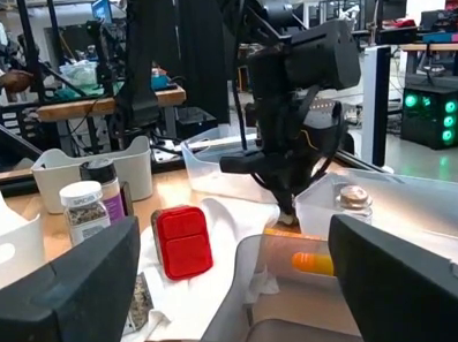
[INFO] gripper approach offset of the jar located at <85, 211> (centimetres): 27
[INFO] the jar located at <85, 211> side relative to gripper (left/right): left
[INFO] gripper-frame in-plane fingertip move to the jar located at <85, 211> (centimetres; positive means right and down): -13, 13
